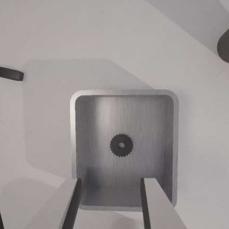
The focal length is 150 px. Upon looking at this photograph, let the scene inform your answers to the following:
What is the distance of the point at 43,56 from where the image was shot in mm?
240

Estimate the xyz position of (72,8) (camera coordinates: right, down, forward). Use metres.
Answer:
(-0.062, -0.156, 0.231)

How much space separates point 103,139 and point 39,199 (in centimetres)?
14.5

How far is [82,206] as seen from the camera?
0.19 metres

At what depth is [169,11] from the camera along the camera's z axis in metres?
0.21

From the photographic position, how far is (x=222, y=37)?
196 millimetres

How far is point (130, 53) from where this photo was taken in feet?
0.74

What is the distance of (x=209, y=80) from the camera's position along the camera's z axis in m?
0.21

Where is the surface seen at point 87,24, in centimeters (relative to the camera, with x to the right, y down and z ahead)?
(-3.8, -13.4, 22.9)

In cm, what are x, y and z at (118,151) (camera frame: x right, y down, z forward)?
(0.6, 5.4, 22.5)

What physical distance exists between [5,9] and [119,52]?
0.610 feet

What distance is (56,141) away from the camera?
0.807ft

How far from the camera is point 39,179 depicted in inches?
9.96

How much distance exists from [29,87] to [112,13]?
167mm

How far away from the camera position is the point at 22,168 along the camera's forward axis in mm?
255

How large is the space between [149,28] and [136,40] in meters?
0.02
